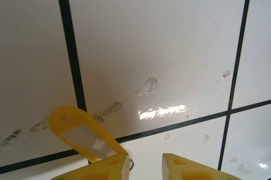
Distance of the yellow-headed key at (78, 131) from the gripper fingertips?
Answer:
About 4 centimetres
